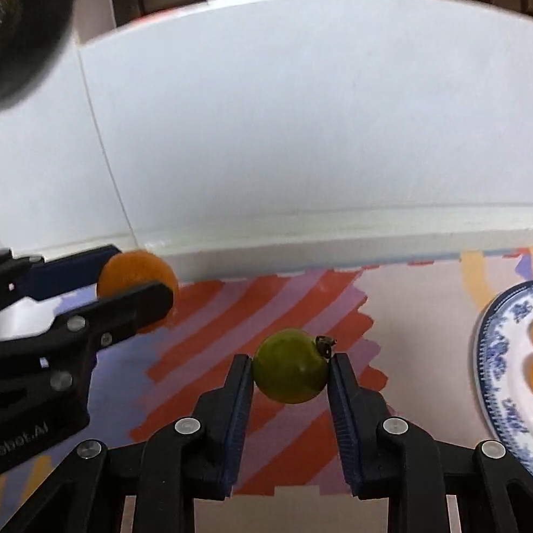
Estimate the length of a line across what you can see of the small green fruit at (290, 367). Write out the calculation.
True size: about 2.7 cm
Edges: (284, 404), (297, 329)
Size in the image = sqrt((297 - 284)^2 + (404 - 329)^2) = 76 px
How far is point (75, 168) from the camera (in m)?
0.250
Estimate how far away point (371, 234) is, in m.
0.284
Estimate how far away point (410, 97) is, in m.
0.219
